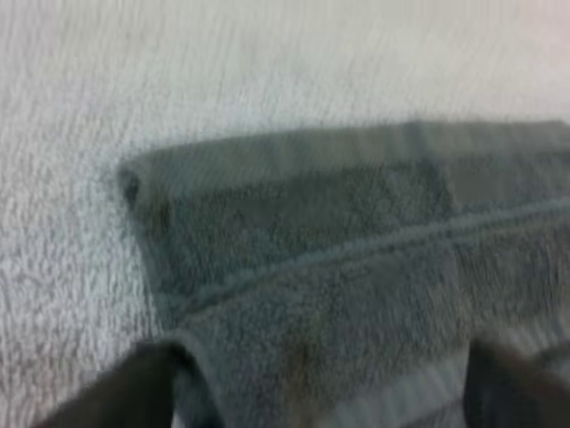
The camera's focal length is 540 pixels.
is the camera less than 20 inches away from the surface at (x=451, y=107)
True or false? True.
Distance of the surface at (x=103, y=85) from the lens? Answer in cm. Its depth is about 15.7 centimeters.
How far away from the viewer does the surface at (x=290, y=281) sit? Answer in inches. Close to 4.7 inches.
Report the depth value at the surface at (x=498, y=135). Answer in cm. 18.3 centimeters, roughly.
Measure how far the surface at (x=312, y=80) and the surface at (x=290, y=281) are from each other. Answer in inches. That's roughly 4.2 inches.
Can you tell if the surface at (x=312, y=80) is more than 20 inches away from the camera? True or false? False.
